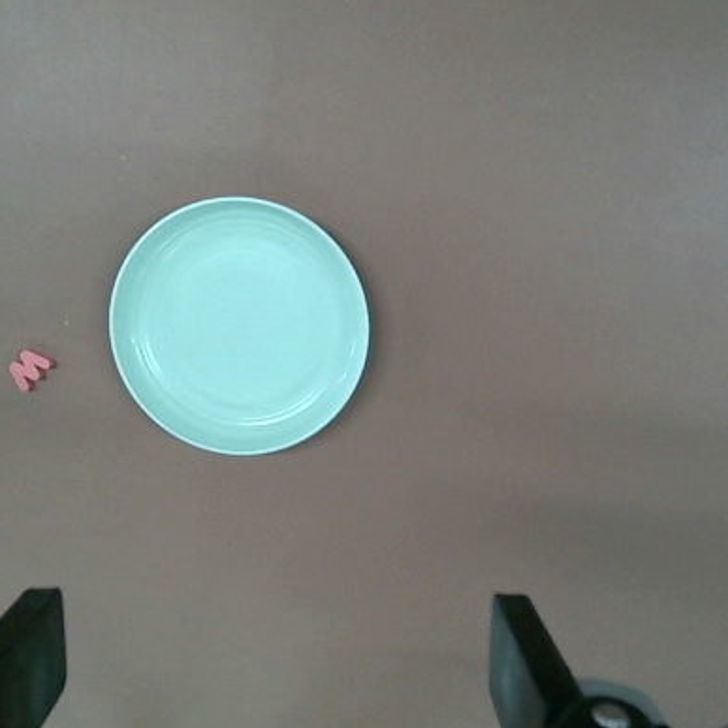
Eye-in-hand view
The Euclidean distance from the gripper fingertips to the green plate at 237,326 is 17 inches.
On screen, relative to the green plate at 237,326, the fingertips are lower.
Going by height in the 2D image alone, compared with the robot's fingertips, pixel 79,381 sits higher.
